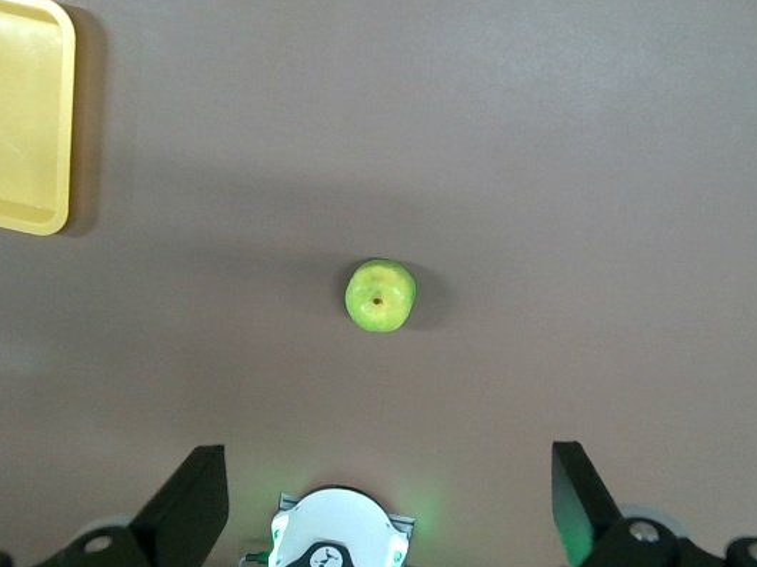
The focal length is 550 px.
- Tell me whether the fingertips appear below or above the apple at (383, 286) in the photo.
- below
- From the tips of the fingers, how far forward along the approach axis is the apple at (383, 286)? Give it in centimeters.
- about 43.8 cm
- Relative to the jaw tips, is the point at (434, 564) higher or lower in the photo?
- lower
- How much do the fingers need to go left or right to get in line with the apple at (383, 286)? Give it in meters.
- 0.031 m to the left
